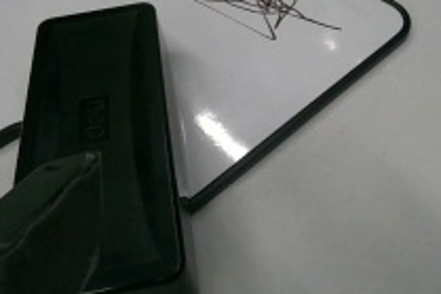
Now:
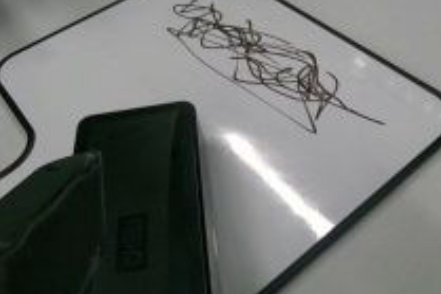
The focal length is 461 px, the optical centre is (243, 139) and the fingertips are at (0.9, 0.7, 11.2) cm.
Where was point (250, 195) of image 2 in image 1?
[212, 92]
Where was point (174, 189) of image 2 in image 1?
[134, 72]
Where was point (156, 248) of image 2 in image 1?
[118, 123]
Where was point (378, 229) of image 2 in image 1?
[337, 116]
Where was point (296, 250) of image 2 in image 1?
[258, 135]
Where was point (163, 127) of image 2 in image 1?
[123, 24]
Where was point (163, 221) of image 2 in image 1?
[125, 100]
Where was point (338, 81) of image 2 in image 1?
out of view
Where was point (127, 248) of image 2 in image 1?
[90, 124]
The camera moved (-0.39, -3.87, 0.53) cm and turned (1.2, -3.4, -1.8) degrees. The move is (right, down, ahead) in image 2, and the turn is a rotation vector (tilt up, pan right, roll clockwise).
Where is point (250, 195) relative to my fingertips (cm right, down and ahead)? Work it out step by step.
Same point in image 1: (212, 92)
Lens distortion: small
Without the rotation = (212, 92) rotated by (-1.2, 3.4, 1.8) degrees = (241, 101)
Disparity in y = 101 - 195 = -94 px
Pixels from centre = 101 - 139 = -38 px
Depth = (focal length * move down - pixels from centre * move ahead) / disparity = (461 * (-3.87) - (-38) * 0.53) / (-94) = (-1784.07 - (-20.14)) / (-94) = -1763.93 / (-94) = 18.8 cm
Right of the camera = (x - centre x) * depth / focal length = (250 - 243) * 18.8 / 461 = 0.3 cm
Down from the camera = (y - centre y) * depth / focal length = (195 - 139) * 18.8 / 461 = 2.3 cm
From the fingertips = (right, down, depth) - fingertips = (0.3, 2.3, 18.8) - (0.9, 0.7, 11.2) = (-0.6, 1.6, 7.6) cm
Would the fingertips close on that exact spot? no
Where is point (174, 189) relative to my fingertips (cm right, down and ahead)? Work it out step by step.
Same point in image 1: (134, 72)
Lens distortion: small
Without the rotation = (134, 72) rotated by (-1.2, 3.4, 1.8) degrees = (165, 80)
Disparity in y = 80 - 189 = -109 px
Pixels from centre = 80 - 139 = -59 px
Depth = (focal length * move down - pixels from centre * move ahead) / disparity = (461 * (-3.87) - (-59) * 0.53) / (-109) = (-1784.07 - (-31.27)) / (-109) = -1752.8 / (-109) = 16.1 cm
Right of the camera = (x - centre x) * depth / focal length = (174 - 243) * 16.1 / 461 = -2.4 cm
Down from the camera = (y - centre y) * depth / focal length = (189 - 139) * 16.1 / 461 = 1.7 cm
From the fingertips = (right, down, depth) - fingertips = (-2.4, 1.7, 16.1) - (0.9, 0.7, 11.2) = (-3.3, 1.0, 4.9) cm
Would the fingertips close on that exact spot? no
